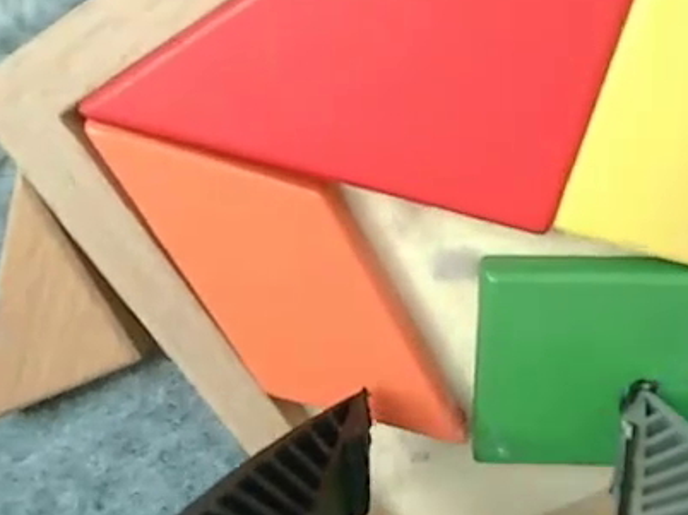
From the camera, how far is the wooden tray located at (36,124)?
It's roughly 10.9 centimetres from the lens.
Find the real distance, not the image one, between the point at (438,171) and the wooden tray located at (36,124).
Approximately 5.5 centimetres.
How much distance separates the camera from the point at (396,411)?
Depth: 11.9 centimetres.
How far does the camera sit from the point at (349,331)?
11.5 centimetres.
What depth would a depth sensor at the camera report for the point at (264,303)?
The depth is 11.5 centimetres.
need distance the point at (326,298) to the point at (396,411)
Approximately 2.2 centimetres.
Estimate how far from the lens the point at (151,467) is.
I'd say 13.9 centimetres.
